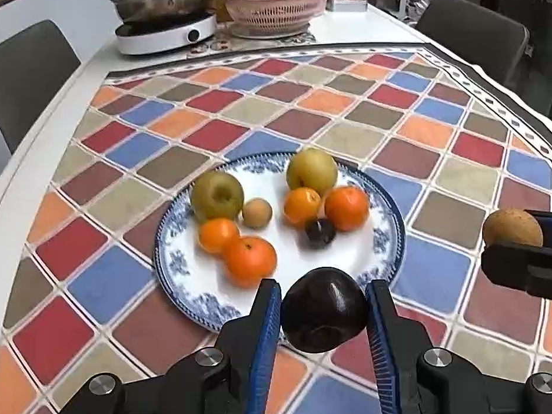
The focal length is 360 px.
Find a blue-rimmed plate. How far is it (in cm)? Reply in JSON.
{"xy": [194, 280], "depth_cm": 27.2}
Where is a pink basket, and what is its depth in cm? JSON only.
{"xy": [259, 14], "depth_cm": 69.4}
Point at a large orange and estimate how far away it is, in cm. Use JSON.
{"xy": [249, 259], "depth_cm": 26.2}
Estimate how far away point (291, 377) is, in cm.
22.5
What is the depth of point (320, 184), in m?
0.332
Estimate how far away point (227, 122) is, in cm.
47.5
